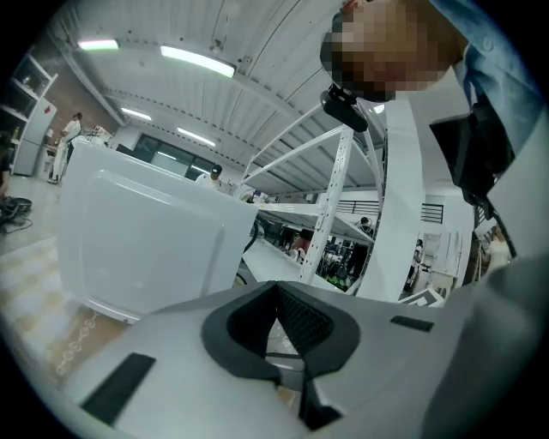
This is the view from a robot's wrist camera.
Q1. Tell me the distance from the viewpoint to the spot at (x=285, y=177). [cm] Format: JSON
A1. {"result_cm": 132.8}

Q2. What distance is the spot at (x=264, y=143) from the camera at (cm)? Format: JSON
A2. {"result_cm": 311.2}

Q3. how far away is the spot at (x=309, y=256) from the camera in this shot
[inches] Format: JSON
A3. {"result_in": 17.0}

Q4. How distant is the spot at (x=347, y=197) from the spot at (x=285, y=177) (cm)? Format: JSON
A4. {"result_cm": 657.7}

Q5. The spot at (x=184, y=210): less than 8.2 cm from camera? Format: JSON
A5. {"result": false}

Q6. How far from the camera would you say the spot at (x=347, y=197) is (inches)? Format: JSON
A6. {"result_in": 258.7}

